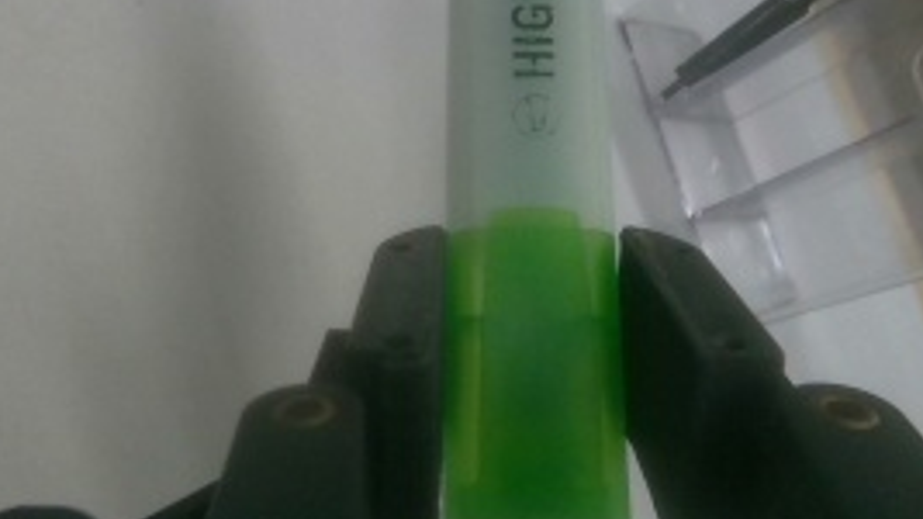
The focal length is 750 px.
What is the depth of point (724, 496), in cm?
7.3
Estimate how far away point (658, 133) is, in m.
0.28
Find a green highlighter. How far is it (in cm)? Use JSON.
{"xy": [534, 389], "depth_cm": 8.1}
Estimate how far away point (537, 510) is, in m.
0.08
